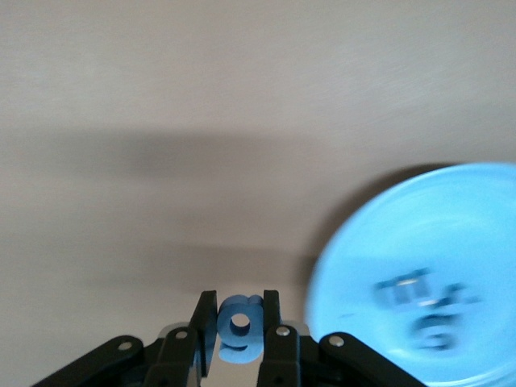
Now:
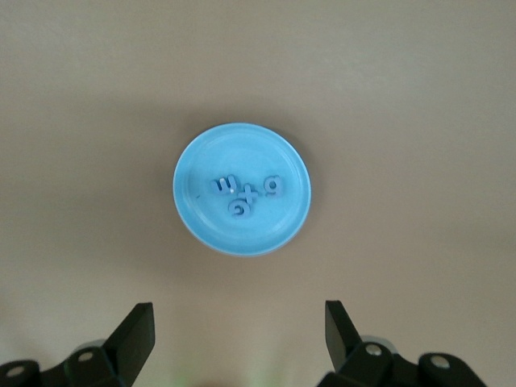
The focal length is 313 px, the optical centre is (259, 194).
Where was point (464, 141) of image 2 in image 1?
out of view
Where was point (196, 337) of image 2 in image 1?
out of view
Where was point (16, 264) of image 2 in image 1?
out of view
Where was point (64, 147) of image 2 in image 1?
[64, 234]
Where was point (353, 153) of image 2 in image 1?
out of view
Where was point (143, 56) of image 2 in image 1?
[234, 34]
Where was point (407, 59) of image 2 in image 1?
out of view
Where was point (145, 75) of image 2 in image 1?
[239, 75]
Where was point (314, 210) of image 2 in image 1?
out of view
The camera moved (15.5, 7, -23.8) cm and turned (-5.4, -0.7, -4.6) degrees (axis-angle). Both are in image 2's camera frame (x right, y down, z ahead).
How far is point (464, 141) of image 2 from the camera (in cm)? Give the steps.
In image 1: out of view, so can't triangulate
Estimated depth ≈ 41.8 cm
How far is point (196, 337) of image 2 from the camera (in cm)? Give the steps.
In image 1: out of view, so can't triangulate
Estimated depth ≈ 56.6 cm
